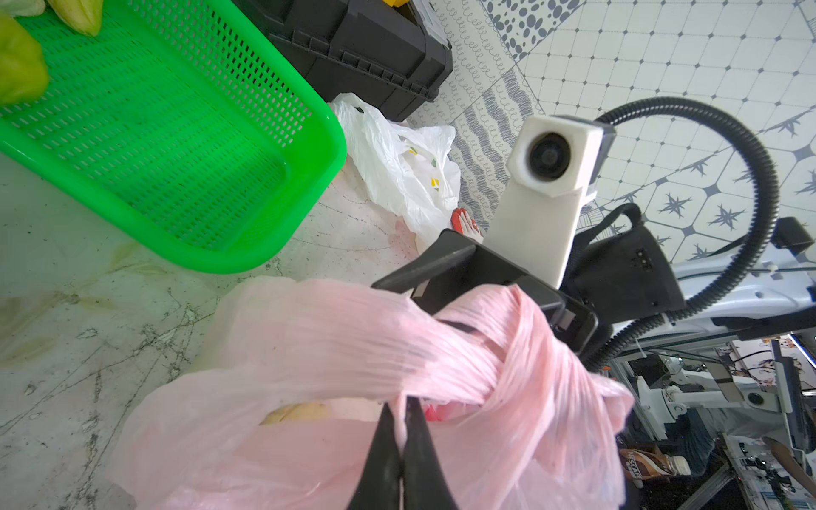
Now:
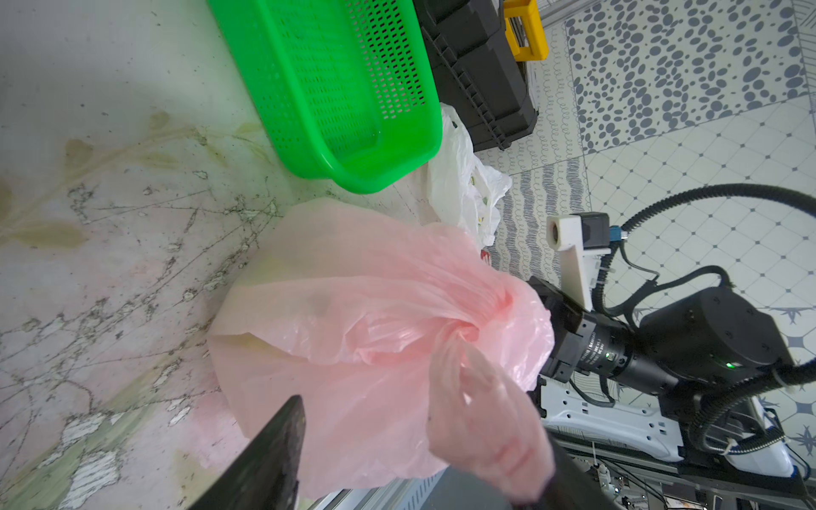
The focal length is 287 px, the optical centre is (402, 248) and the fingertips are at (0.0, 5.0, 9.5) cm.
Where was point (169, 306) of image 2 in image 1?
[111, 482]
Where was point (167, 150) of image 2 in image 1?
[34, 334]
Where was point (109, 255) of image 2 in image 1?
[15, 478]
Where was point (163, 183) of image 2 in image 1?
[45, 370]
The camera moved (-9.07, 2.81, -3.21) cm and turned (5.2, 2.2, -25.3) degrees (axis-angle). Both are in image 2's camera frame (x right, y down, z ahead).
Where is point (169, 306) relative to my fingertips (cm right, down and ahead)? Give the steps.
Match in image 1: (111, 482)
Lens distortion: small
With the camera's turn undone = (111, 482) rotated by (-5.2, -2.2, 25.3) degrees = (-19, 369)
Shift in x = -19 − 169 = -188 px
Pixels from centre = -19 − 402 = -421 px
Depth = (focal length × move right − pixels from centre × move ahead) / shift = (287 × (-9.07) − (-421) × (-3.21)) / (-188) = (-2603.09 − 1351.41) / (-188) = -3954.5 / (-188) = 21.0 cm
Right of the camera ≈ -17.0 cm
Down from the camera ≈ 4.0 cm
From the fingertips = (right, down, depth) − fingertips = (-17.0, 4.0, 21.0) − (0.0, 5.0, 9.5) = (-17.0, -1.0, 11.5) cm
Between the fingers? no
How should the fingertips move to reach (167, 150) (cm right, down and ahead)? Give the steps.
Match in image 1: (34, 334)
Lens distortion: small
With the camera's turn undone = (34, 334) rotated by (-5.2, -2.2, 25.3) degrees = (-6, 187)
Shift in x = -6 − 167 = -173 px
Pixels from centre = -6 − 402 = -408 px
Depth = (focal length × move right − pixels from centre × move ahead) / shift = (287 × (-9.07) − (-408) × (-3.21)) / (-173) = (-2603.09 − 1309.68) / (-173) = -3912.77 / (-173) = 22.6 cm
Right of the camera ≈ -18.5 cm
Down from the camera ≈ -7.2 cm
From the fingertips = (right, down, depth) − fingertips = (-18.5, -7.2, 22.6) − (0.0, 5.0, 9.5) = (-18.5, -12.2, 13.1) cm
Between the fingers? no
